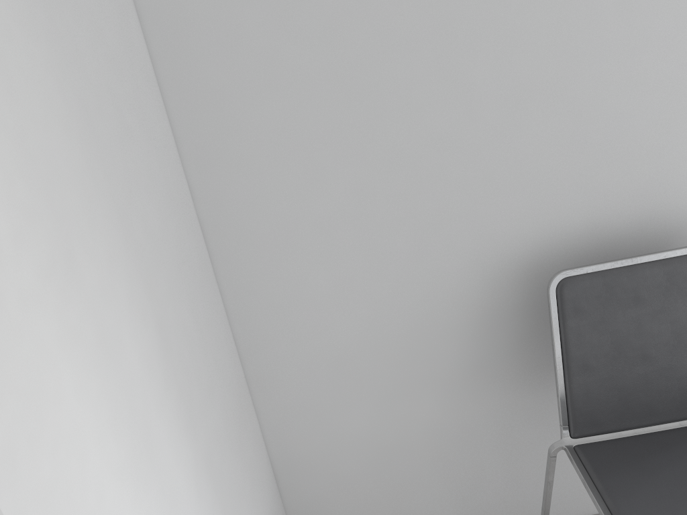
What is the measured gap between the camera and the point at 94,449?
26.3 inches

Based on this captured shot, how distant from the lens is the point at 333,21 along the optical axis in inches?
45.0

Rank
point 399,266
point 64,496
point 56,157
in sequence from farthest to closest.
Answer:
1. point 399,266
2. point 56,157
3. point 64,496

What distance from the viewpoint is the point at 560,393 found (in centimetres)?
127

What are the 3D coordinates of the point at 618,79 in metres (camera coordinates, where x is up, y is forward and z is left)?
(0.36, 1.20, -0.56)

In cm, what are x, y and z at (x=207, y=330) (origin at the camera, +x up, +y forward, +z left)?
(-15, 119, 27)

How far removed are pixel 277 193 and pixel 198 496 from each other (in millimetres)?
610

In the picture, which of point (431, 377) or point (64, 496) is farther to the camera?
point (431, 377)

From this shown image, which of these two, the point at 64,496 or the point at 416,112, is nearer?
the point at 64,496

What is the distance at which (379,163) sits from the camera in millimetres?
1247

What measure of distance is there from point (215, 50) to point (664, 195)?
0.99 meters

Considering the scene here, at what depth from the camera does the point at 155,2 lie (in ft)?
3.68

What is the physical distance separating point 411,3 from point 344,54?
0.16 m

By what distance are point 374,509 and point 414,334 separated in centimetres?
54

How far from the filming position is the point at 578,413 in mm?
1269

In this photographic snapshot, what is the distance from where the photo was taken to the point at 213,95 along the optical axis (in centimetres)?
119

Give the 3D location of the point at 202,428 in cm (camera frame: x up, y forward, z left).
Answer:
(-30, 104, 25)

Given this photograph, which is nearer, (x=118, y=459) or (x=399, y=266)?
(x=118, y=459)

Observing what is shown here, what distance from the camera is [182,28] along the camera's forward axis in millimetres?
1138

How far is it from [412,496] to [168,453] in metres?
0.90

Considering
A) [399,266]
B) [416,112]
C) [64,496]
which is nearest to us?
[64,496]

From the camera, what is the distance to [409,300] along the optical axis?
1366 millimetres

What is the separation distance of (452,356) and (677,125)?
697 mm
